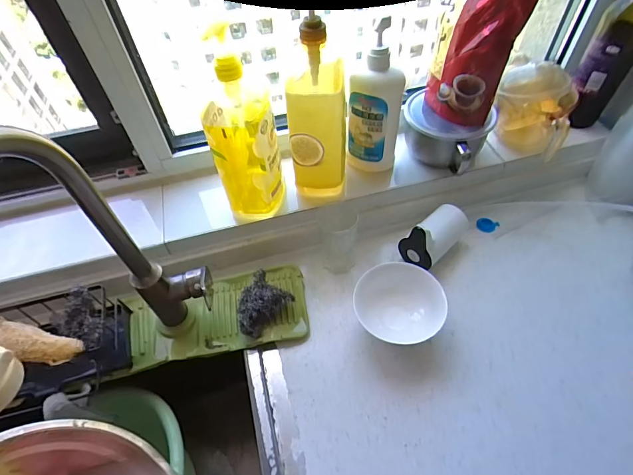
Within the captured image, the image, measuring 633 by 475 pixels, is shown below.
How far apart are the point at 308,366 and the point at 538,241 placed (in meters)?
0.450

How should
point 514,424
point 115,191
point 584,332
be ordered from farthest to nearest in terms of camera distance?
1. point 115,191
2. point 584,332
3. point 514,424

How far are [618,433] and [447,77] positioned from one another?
1.745 feet

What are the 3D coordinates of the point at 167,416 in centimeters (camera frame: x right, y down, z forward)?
(-21.4, 25.8, 54.7)

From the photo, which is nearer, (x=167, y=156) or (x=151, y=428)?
(x=151, y=428)

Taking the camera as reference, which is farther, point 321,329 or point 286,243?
point 286,243

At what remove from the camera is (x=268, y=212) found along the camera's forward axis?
0.616 m

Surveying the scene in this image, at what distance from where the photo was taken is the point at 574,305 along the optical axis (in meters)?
0.605

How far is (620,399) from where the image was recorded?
1.666 ft

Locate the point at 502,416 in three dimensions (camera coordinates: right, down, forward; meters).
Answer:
(0.247, 0.238, 0.505)

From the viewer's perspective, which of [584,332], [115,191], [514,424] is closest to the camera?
[514,424]

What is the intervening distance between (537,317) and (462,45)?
0.419 meters

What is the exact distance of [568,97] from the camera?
2.097ft

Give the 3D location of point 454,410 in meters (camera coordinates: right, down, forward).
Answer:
(0.186, 0.232, 0.512)

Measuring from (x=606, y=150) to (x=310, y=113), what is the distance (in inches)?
20.55

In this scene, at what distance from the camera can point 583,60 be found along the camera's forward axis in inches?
24.94

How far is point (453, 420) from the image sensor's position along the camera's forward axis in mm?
506

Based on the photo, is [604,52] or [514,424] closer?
[514,424]

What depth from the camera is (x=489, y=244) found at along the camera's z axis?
66.2 cm

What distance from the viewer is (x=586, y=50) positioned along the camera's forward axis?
24.68 inches

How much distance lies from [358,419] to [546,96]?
576mm

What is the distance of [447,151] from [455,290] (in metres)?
0.231

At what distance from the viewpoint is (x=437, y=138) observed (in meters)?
0.636
